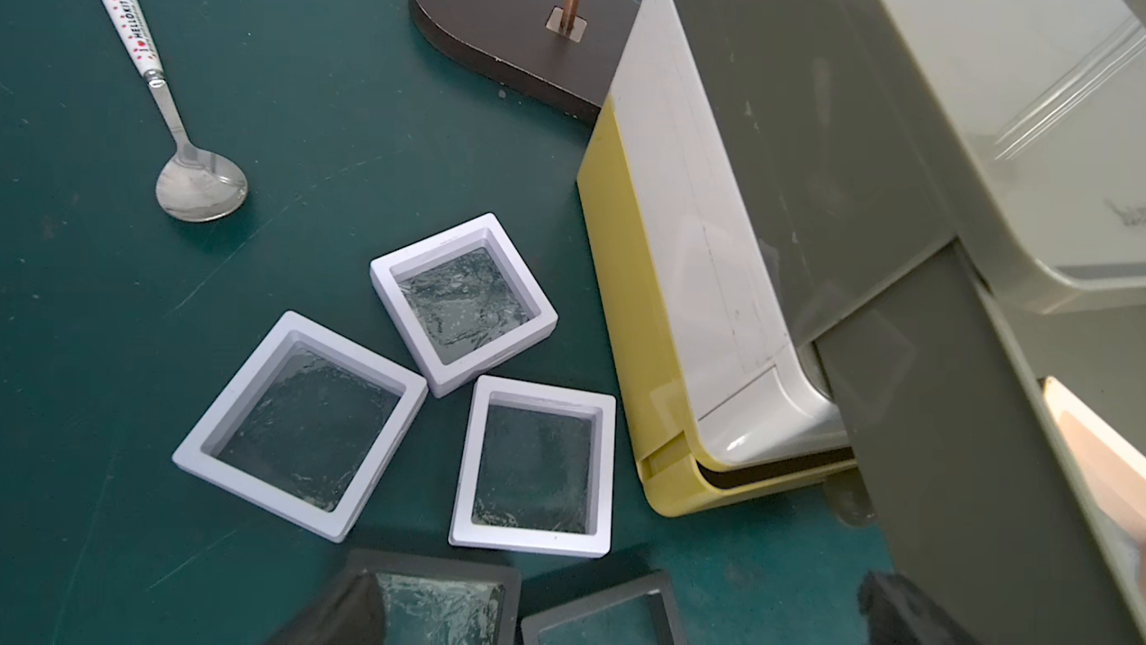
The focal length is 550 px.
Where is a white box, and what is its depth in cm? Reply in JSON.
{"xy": [300, 337], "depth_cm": 24.3}
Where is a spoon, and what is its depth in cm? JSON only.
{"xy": [201, 186], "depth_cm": 25.8}
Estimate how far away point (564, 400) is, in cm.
26.8
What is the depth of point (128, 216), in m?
0.253
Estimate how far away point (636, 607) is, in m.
0.250
